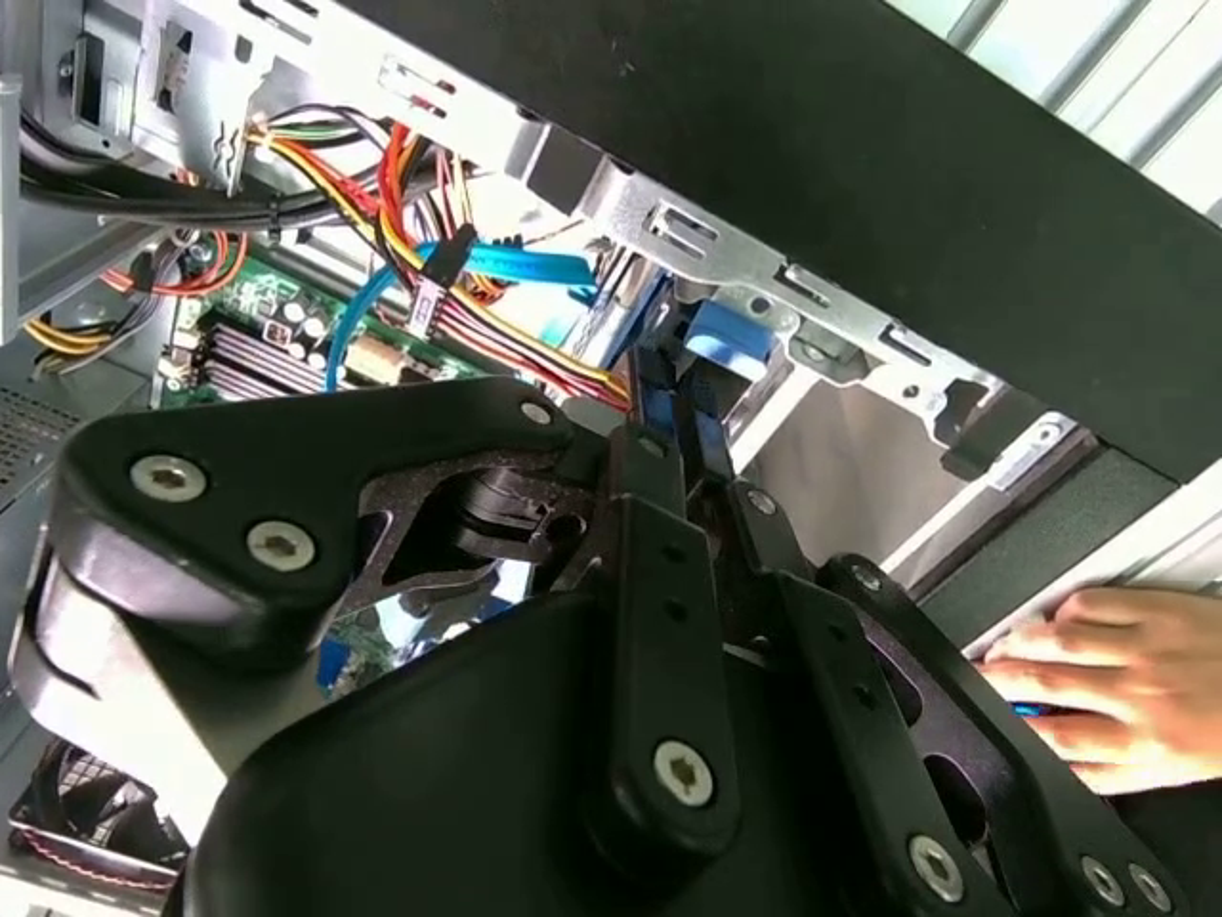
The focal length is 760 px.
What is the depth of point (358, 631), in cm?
44.2
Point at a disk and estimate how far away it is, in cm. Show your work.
Position in the image: (724, 344)
Opposite edges: (691, 320), (768, 358)
Size in the image = √((768 - 691)² + (358 - 320)²) = 86 px
Actual size ≈ 1.7 cm
Distance = focal length × actual size / size in the image = 760 × 1.7 / 86 = 15.0 cm
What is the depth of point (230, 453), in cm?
7.7
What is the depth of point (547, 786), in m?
0.07
